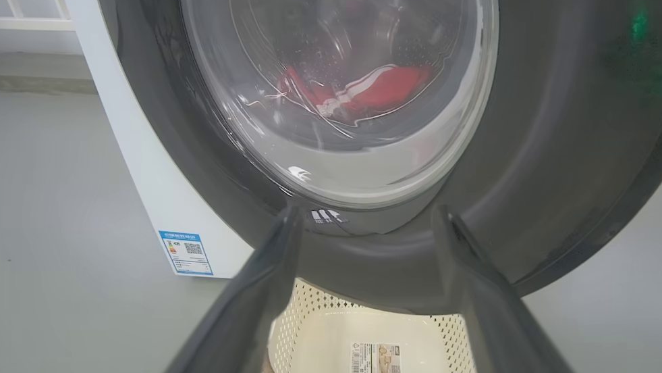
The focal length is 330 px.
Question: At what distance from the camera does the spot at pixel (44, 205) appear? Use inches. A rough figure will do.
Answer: 29 in.

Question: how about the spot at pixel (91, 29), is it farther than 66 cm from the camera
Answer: No.

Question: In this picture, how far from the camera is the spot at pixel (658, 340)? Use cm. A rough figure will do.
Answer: 55 cm.

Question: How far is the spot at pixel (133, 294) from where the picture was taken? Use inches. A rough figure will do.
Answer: 23 in.

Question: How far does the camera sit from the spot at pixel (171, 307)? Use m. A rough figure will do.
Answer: 0.58 m.

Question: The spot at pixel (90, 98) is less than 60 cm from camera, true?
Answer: No.

